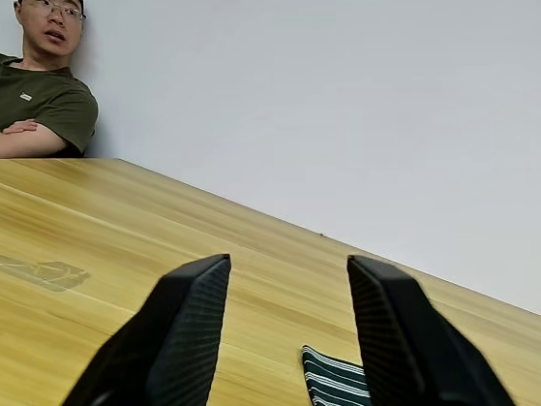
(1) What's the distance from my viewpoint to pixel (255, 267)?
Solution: About 19.6 in.
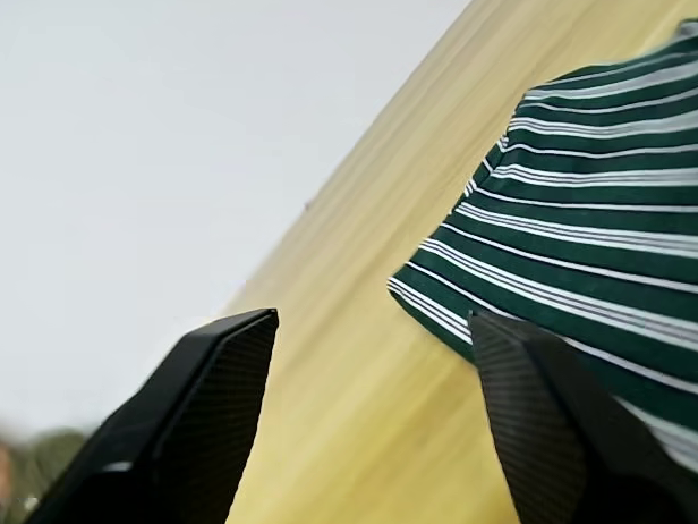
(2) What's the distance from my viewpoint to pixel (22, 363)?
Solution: About 31.3 in.
